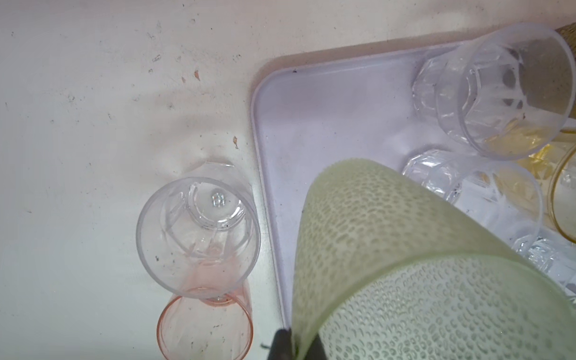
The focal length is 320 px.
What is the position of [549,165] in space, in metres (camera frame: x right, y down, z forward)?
(0.195, -0.011, 0.233)

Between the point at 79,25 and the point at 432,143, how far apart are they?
326mm

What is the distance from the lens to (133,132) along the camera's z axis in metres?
0.28

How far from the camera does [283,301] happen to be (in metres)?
0.33

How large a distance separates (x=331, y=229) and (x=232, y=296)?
16.7 centimetres

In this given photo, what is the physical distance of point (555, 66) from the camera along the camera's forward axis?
21.7cm

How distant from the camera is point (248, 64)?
0.911ft

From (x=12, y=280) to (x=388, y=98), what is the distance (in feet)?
1.28

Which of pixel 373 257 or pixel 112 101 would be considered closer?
pixel 373 257

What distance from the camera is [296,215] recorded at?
31.1cm

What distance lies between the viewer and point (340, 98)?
11.30 inches

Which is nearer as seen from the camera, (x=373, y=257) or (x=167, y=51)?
(x=373, y=257)

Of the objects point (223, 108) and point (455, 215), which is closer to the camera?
point (455, 215)

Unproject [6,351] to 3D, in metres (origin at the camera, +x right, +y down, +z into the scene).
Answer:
(-0.282, 0.160, 0.329)

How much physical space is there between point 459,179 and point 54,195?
384mm

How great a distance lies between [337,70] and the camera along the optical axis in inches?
11.04

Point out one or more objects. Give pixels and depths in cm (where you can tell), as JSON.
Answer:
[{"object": "tall pale green tumbler", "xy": [426, 309]}, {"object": "tray", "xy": [309, 113], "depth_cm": 28.8}]

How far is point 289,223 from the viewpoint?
1.028 ft
